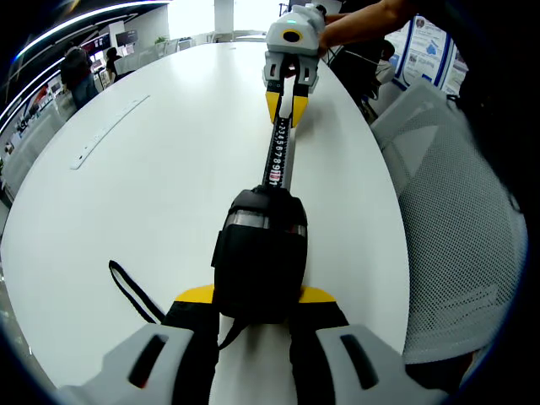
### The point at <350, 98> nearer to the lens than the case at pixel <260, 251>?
no

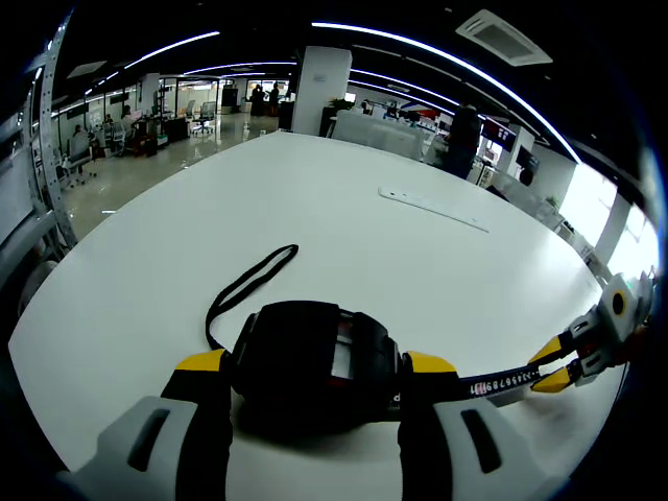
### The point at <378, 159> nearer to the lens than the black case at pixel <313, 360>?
no

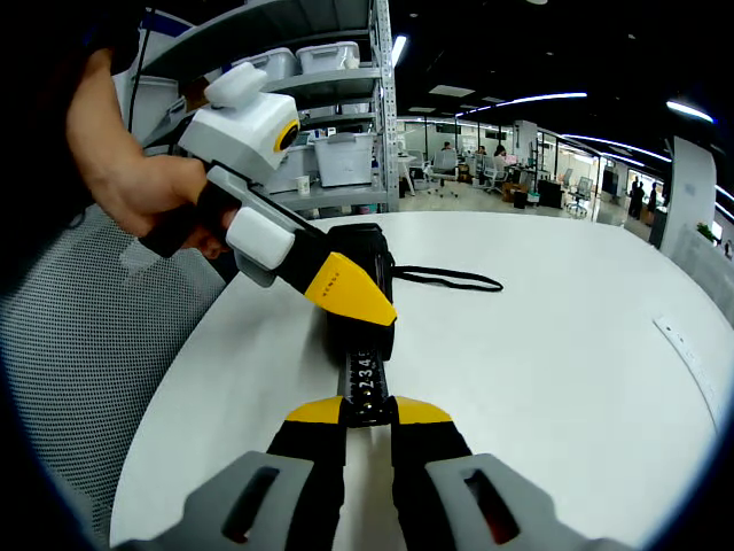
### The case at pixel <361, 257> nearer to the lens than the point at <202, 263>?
yes

